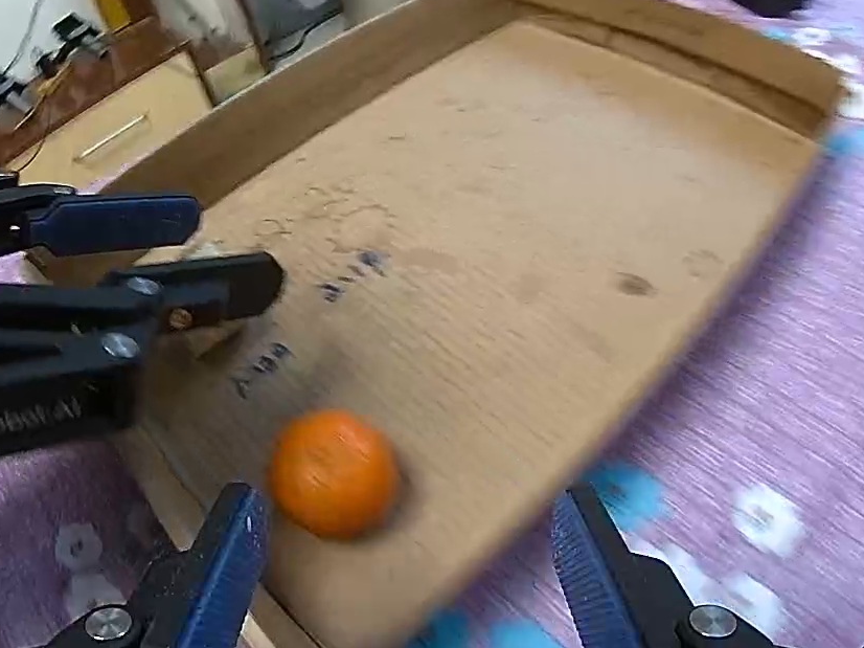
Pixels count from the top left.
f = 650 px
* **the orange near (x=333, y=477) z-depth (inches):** 6.4
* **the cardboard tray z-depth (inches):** 9.9
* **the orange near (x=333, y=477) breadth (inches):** 1.4
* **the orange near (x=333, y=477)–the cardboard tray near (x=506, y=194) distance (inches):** 5.6
